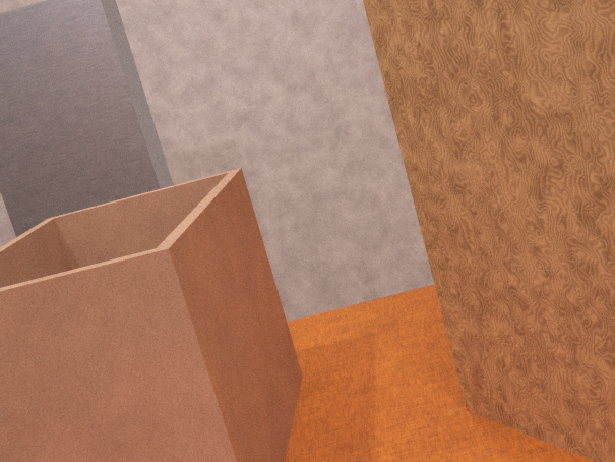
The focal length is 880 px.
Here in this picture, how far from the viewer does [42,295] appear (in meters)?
0.569

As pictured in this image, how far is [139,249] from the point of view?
861mm

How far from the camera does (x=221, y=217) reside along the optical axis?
0.713 meters

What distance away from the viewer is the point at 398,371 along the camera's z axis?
833mm

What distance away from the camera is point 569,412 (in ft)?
1.968

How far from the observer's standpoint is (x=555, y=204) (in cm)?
54.1

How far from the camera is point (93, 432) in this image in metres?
0.589

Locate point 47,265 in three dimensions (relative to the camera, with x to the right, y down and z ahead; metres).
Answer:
(-0.241, 0.031, 0.820)

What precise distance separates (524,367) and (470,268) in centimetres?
8.1

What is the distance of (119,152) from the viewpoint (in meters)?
1.875

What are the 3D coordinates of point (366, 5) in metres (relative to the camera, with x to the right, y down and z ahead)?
(0.043, -0.165, 0.645)

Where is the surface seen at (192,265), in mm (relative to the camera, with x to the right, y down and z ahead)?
(-78, 23, 598)

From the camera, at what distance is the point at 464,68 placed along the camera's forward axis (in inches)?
22.56
